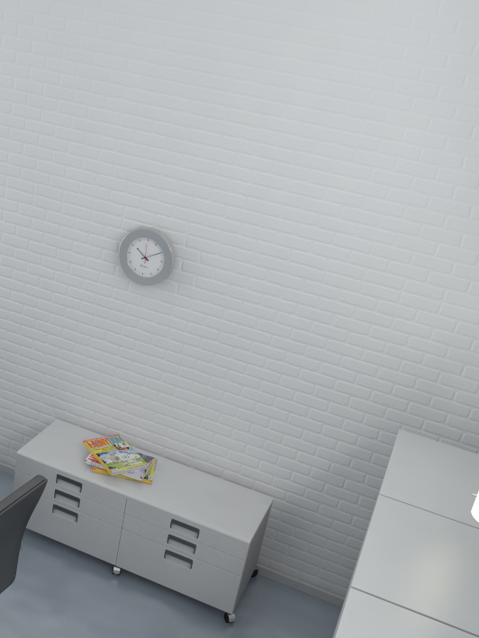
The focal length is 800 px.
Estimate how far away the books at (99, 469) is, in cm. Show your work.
Edges: (86, 457), (154, 470)
True size ~ 34.8 cm
Apparent size = sqrt((154 - 86)**2 + (470 - 457)**2) = 69 px
Depth = focal length * true size / apparent size = 800 * 34.8 / 69 = 403.5 cm
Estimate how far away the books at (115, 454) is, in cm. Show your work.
Edges: (83, 441), (148, 465)
True size ~ 34.9 cm
Apparent size = sqrt((148 - 83)**2 + (465 - 441)**2) = 69 px
Depth = focal length * true size / apparent size = 800 * 34.9 / 69 = 404.6 cm
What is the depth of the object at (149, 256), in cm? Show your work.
Edges: (145, 227), (145, 285)
True size ~ 28.0 cm
Apparent size = 285 - 227 = 58 px
Depth = focal length * true size / apparent size = 800 * 28.0 / 58 = 386.2 cm
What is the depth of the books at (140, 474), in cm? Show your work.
Edges: (86, 462), (155, 462)
True size ~ 34.6 cm
Apparent size = 155 - 86 = 69 px
Depth = focal length * true size / apparent size = 800 * 34.6 / 69 = 401.2 cm
